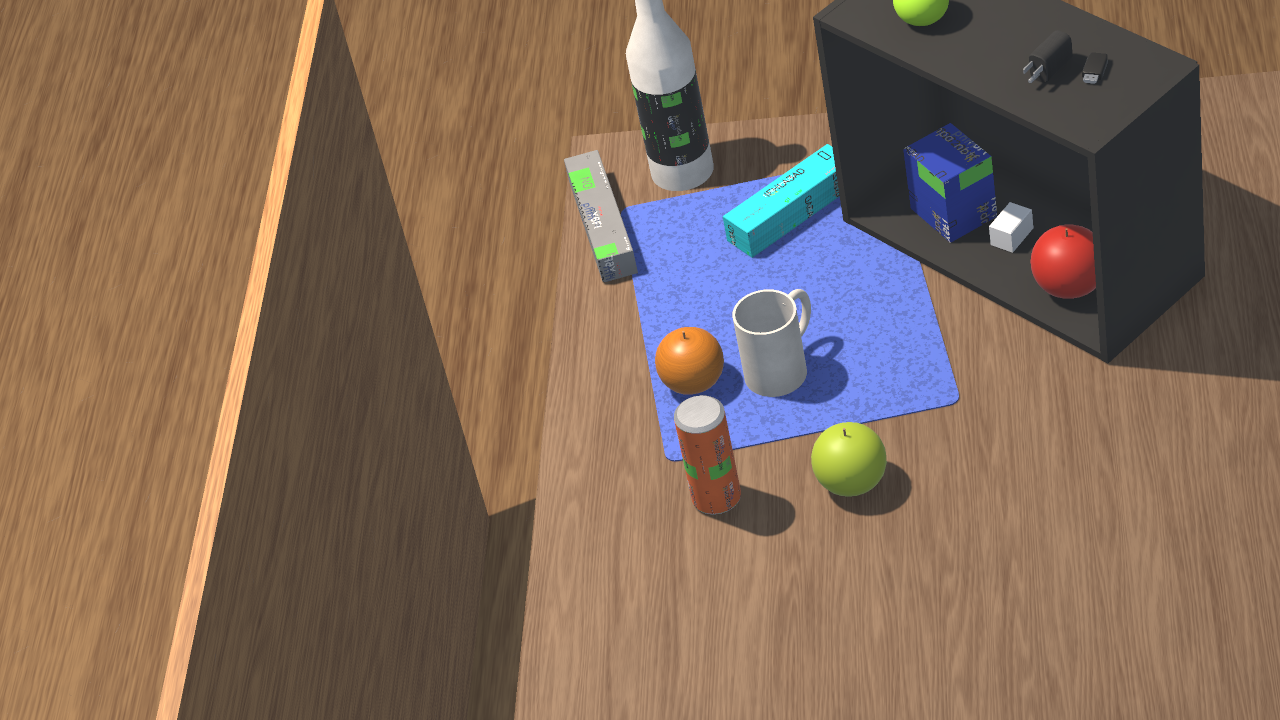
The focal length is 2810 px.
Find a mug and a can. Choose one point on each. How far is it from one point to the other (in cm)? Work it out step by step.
Mug: at (772, 340), depth ≈ 300.9 cm
Can: at (707, 454), depth ≈ 289.4 cm
Difference in the image plane ≈ 13.9 cm
Depth difference = 300.9 − 289.4 = 11.5 cm
Distance = √(difference in the image plane² + depth difference²) = √(13.9² + 11.5²) = 18.0 cm
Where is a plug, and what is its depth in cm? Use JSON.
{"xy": [1094, 67], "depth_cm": 289.4}
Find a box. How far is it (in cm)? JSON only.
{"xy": [600, 216], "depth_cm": 326.9}
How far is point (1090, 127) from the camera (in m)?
2.84
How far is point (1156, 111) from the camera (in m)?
2.86
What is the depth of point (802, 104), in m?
4.50
